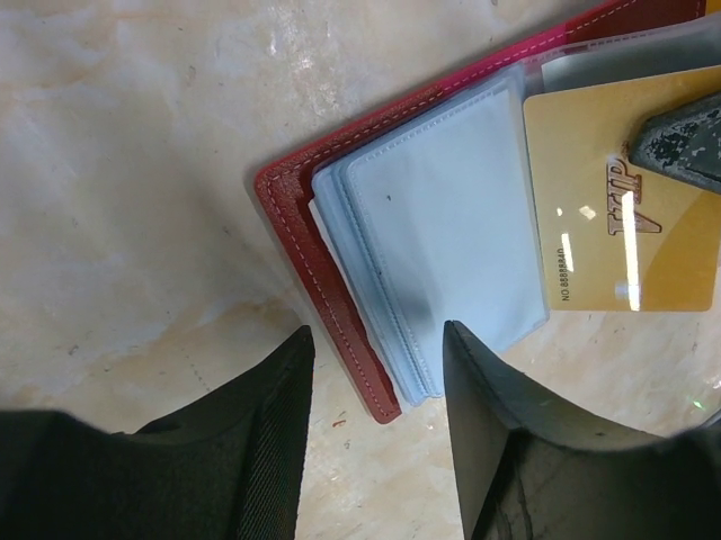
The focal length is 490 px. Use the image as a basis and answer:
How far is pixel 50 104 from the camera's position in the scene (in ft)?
0.34

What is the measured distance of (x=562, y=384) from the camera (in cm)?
22.6

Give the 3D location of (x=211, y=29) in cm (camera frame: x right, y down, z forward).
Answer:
(-3.3, -5.4, 11.0)

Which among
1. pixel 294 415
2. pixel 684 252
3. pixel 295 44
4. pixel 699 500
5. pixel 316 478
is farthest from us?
pixel 316 478

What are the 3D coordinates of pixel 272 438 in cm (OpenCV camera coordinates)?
(-1.4, 2.7, 7.7)

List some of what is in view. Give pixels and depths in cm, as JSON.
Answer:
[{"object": "gold credit card", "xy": [616, 204], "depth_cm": 14.7}]

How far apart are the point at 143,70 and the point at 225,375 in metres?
0.09

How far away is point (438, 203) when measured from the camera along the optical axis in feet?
0.45

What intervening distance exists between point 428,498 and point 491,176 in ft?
0.49

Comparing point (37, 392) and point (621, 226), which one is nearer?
point (37, 392)

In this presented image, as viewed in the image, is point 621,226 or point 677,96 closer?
point 677,96

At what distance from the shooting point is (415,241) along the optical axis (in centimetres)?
14.0

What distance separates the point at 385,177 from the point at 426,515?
168 millimetres

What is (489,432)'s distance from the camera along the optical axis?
7.8cm

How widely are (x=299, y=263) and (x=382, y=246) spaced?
0.02 m

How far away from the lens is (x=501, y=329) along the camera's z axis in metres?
0.17

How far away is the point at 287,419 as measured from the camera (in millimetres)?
89

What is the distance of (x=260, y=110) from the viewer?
121 millimetres
